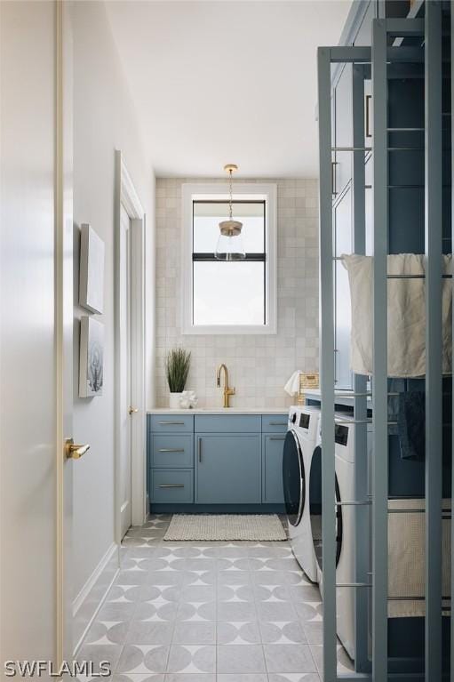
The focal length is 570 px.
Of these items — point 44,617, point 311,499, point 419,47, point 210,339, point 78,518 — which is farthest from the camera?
point 210,339

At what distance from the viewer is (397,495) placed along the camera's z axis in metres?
1.96

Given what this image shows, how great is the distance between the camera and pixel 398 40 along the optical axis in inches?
77.1

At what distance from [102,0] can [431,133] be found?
1789mm

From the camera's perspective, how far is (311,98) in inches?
141

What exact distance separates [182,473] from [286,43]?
2.99m

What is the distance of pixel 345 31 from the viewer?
105 inches

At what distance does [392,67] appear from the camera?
1985mm

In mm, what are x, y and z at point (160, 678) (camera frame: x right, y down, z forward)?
(-236, 1193, 2015)

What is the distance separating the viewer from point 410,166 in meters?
2.01

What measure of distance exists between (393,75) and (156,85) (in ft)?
6.10

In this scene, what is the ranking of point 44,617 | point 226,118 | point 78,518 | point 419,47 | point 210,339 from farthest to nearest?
point 210,339
point 226,118
point 78,518
point 419,47
point 44,617

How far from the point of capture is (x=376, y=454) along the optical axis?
177 centimetres

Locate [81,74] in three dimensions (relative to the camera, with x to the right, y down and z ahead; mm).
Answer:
(-588, -1076, 2303)

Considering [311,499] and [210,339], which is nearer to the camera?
[311,499]

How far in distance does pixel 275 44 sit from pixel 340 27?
34cm

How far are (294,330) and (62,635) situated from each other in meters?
3.82

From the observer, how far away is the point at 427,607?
67.9 inches

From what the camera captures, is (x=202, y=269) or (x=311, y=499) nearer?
(x=311, y=499)

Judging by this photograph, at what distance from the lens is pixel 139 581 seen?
2.98m

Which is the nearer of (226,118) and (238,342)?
(226,118)

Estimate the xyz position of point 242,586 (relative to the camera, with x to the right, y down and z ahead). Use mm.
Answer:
(77, 1255, 2917)

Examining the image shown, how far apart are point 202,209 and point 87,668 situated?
12.8ft
